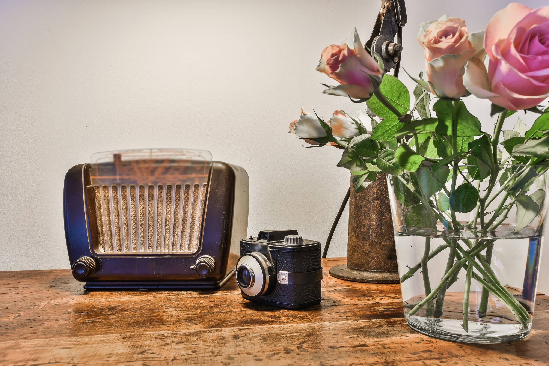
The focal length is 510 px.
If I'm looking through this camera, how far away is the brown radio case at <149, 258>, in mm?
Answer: 706 millimetres
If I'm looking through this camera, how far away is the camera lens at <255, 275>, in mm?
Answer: 602 millimetres
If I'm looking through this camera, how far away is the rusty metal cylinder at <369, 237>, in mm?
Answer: 752 millimetres
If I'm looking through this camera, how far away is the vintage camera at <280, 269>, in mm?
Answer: 603 millimetres
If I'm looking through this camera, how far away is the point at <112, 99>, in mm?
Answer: 984 millimetres
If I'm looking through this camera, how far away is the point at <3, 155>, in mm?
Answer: 953 millimetres
